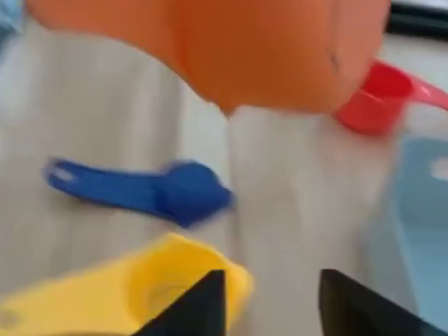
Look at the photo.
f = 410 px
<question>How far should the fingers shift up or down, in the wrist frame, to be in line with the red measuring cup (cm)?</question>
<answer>1.2 centimeters up</answer>
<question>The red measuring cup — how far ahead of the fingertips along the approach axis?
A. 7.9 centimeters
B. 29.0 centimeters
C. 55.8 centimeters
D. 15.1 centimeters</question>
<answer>B</answer>
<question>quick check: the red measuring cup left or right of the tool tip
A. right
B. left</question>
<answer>A</answer>
